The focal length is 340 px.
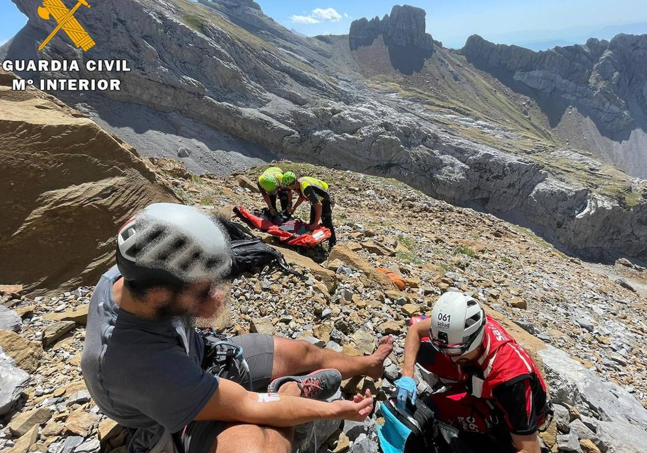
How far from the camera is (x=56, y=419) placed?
3.39 metres

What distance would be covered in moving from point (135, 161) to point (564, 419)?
28.9 feet

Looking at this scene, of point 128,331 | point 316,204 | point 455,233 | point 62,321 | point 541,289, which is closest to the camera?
point 128,331

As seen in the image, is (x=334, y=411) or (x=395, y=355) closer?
(x=334, y=411)

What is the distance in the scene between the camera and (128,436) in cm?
317

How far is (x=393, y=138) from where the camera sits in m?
54.5

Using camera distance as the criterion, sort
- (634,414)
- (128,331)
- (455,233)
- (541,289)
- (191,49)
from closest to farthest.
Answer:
(128,331) < (634,414) < (541,289) < (455,233) < (191,49)

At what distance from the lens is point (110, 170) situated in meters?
6.86

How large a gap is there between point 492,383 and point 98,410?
13.1 ft

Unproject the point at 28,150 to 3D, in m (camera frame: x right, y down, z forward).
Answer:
(-4.87, -1.26, 5.79)

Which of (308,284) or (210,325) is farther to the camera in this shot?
(308,284)

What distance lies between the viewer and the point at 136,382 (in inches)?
85.7

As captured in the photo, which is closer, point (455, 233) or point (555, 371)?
point (555, 371)

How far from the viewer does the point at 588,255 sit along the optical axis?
62687 mm

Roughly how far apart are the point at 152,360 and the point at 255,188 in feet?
53.0

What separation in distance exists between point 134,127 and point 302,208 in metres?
47.0

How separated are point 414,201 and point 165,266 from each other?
23.2 m

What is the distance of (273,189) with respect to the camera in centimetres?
1153

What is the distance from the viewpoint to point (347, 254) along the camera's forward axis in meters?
8.43

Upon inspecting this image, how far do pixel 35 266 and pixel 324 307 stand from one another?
185 inches

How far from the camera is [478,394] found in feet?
11.6

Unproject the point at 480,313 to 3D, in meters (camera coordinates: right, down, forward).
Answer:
(1.77, 0.98, 3.71)

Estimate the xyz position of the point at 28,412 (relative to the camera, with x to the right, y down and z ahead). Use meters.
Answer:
(-2.83, 1.79, 3.33)
